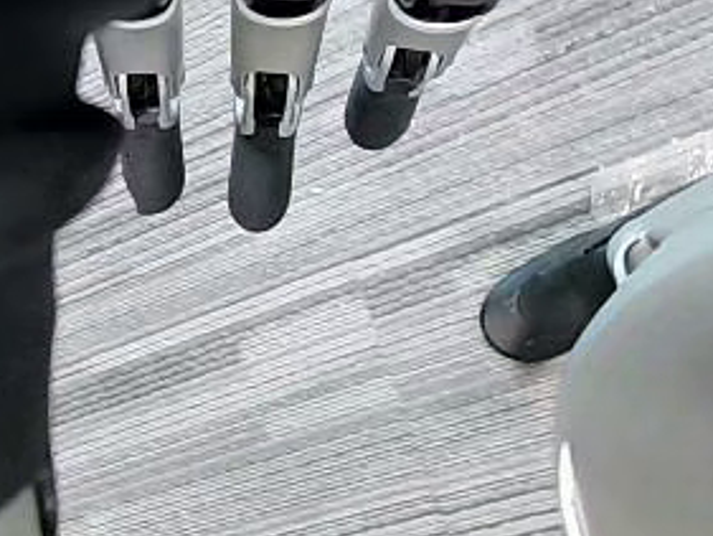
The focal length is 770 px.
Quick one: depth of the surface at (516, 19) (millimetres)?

The depth is 554 millimetres.

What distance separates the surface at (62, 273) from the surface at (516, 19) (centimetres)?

~40.8 centimetres

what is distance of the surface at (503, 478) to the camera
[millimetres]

It's 546 millimetres away.

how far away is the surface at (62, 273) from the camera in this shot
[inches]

Its depth is about 24.7 inches.

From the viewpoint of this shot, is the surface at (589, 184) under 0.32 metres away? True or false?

false

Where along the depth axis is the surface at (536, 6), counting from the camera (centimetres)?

It's roughly 55.2 centimetres from the lens.

